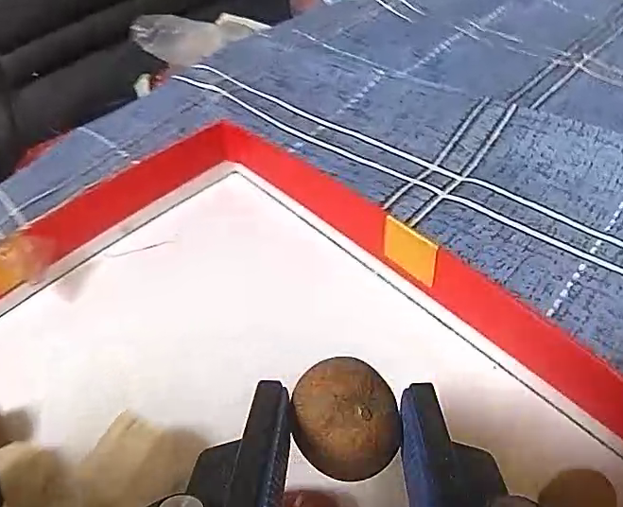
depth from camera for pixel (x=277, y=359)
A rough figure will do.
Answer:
20 cm
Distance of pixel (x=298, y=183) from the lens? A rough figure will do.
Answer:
24 cm
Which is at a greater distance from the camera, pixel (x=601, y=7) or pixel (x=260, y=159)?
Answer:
Pixel (x=601, y=7)
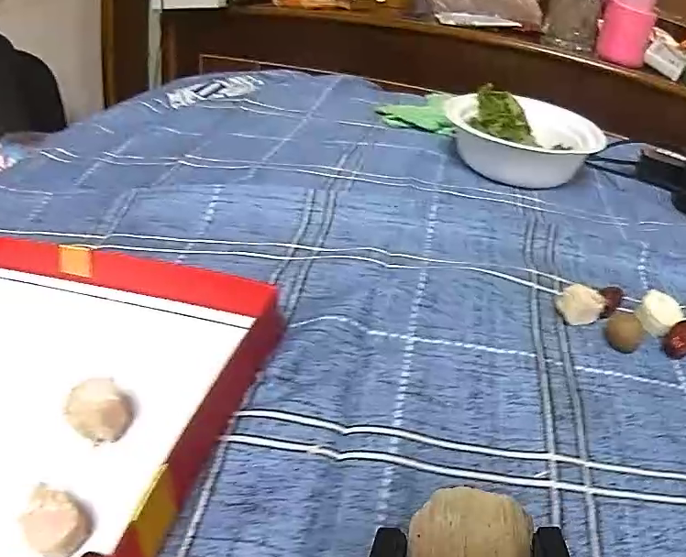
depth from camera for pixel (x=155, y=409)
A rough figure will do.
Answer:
24 cm
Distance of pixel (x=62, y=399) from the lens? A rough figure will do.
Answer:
24 cm
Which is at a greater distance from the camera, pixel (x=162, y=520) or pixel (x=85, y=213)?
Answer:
Pixel (x=85, y=213)
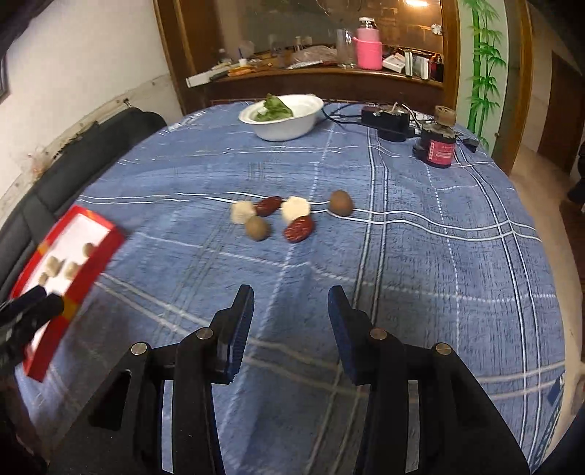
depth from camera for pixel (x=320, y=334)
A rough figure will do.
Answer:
14 cm
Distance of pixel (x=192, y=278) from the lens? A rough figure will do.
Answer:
19 cm
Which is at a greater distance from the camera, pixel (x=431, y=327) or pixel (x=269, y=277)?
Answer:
Pixel (x=269, y=277)
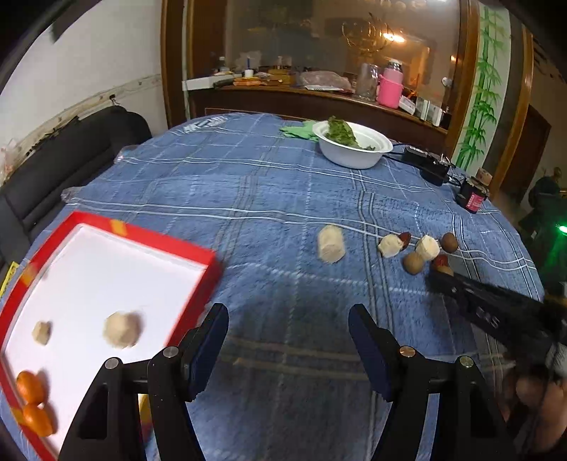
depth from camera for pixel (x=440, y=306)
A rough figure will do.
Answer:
17 cm
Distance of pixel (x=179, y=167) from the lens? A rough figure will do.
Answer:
32 cm
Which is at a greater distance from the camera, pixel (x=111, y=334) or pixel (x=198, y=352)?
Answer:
Pixel (x=111, y=334)
